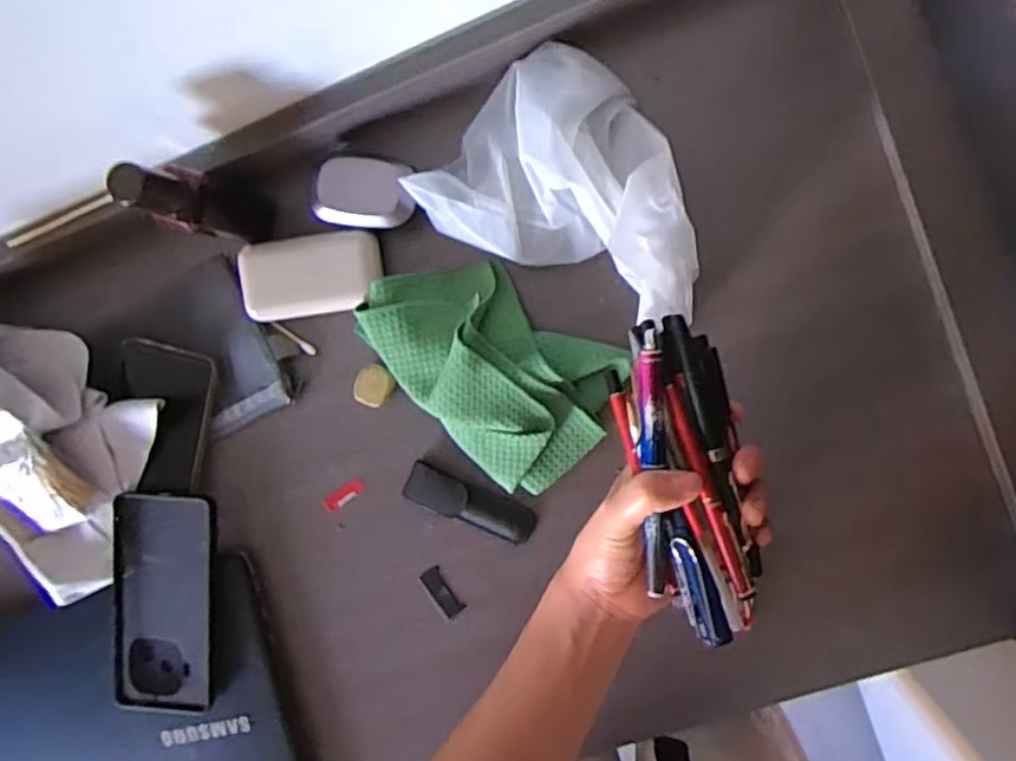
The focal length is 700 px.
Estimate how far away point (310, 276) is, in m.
0.49
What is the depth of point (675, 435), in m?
0.38
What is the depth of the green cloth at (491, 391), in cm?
48.4
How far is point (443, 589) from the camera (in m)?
0.53
